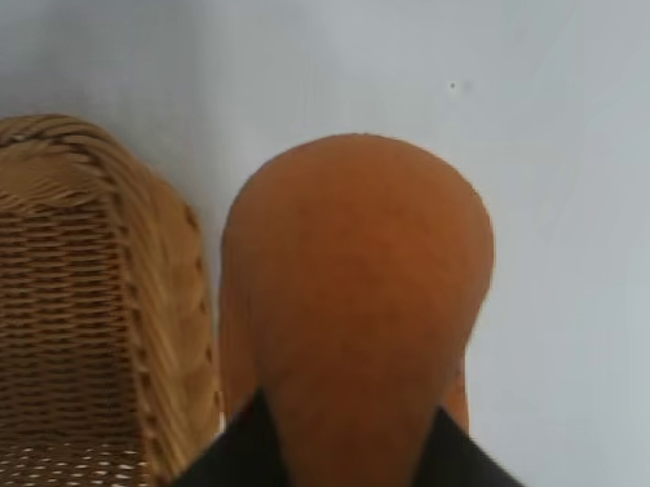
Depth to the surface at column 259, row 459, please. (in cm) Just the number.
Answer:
7.9
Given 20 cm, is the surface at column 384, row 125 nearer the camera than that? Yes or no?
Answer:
No.
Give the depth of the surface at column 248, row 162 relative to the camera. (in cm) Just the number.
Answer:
31.0
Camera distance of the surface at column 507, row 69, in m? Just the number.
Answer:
0.272
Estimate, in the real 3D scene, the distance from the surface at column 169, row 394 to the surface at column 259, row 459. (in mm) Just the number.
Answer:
167
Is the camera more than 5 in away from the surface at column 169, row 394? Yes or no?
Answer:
Yes.
